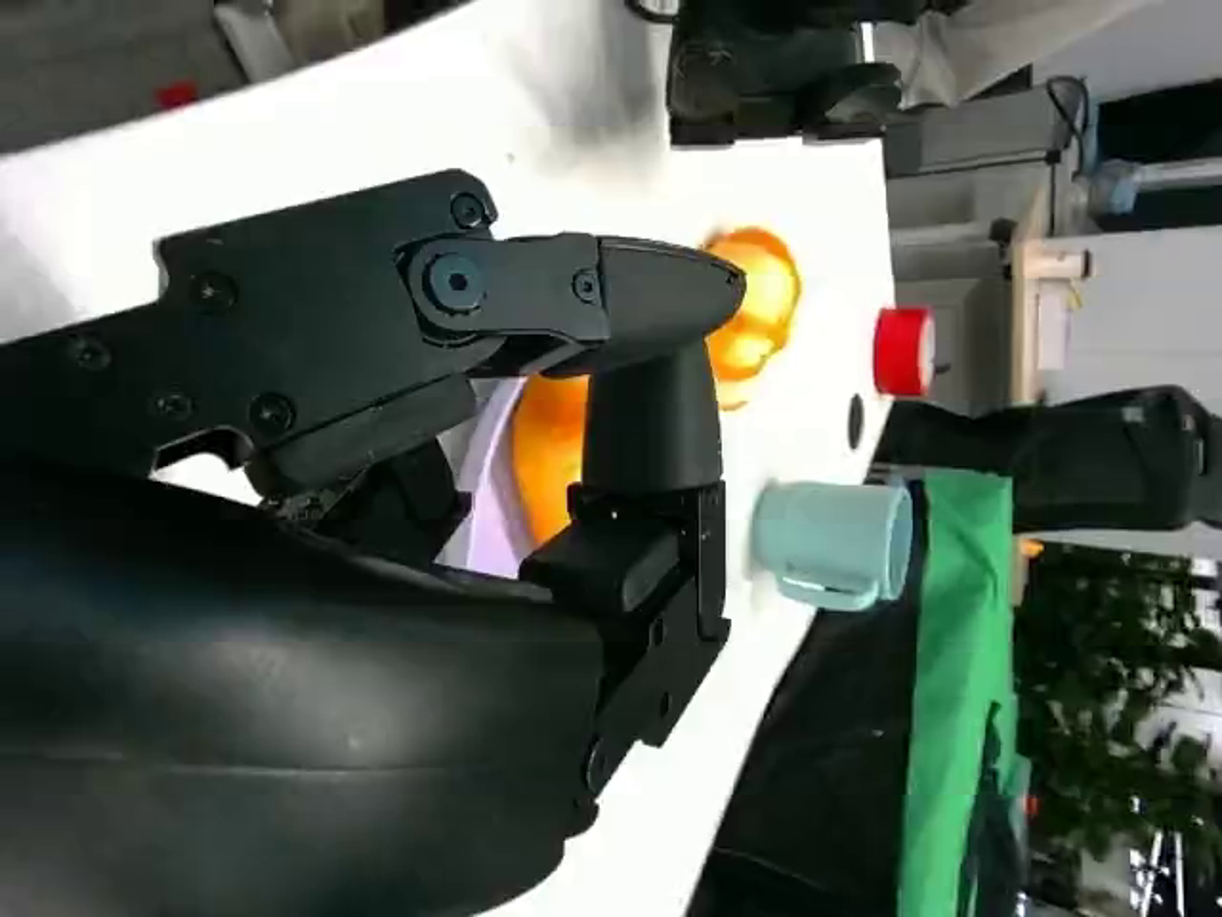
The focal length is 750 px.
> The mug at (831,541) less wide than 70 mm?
no
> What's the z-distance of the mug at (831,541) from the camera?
about 496 mm
